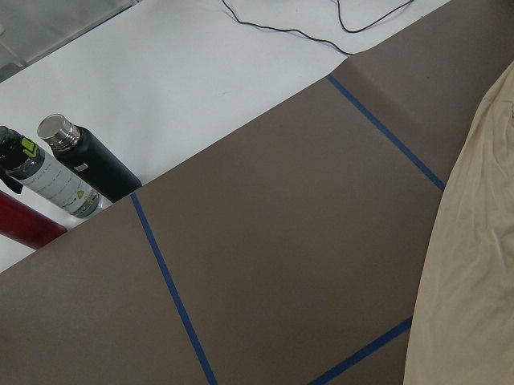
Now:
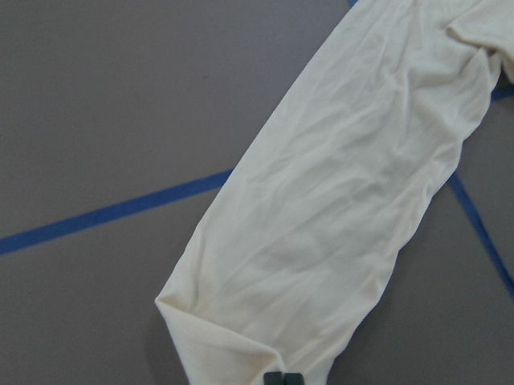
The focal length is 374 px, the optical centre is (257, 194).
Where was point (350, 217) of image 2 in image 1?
[488, 334]
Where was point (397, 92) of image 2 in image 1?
[491, 245]
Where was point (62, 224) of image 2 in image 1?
[335, 370]
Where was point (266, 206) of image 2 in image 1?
[437, 338]
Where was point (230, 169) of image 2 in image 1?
[408, 319]
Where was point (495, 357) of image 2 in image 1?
out of view
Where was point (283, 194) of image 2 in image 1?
[444, 328]
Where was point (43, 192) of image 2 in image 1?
[319, 353]
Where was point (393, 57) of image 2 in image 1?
[481, 220]
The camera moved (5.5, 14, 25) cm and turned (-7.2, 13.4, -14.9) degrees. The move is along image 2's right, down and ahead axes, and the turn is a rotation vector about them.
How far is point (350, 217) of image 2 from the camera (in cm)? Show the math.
Same point in image 1: (488, 334)
Lens distortion: small
Without the rotation = (488, 334) rotated by (7.2, -13.4, 14.9) degrees = (344, 309)
Parallax in y = 309 - 217 = 92 px
Pixels from centre = 309 - 194 = 115 px
Depth = (focal length * move down - pixels from centre * move ahead) / parallax = (374 * 14 - 115 * 25) / 92 = (5236 - 2875) / 92 = 2361 / 92 = 25.7 cm
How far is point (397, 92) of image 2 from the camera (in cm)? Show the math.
Same point in image 1: (491, 245)
Lens distortion: small
Without the rotation = (491, 245) rotated by (7.2, -13.4, 14.9) degrees = (369, 236)
Parallax in y = 236 - 92 = 144 px
Pixels from centre = 236 - 194 = 42 px
Depth = (focal length * move down - pixels from centre * move ahead) / parallax = (374 * 14 - 42 * 25) / 144 = (5236 - 1050) / 144 = 4186 / 144 = 29.1 cm
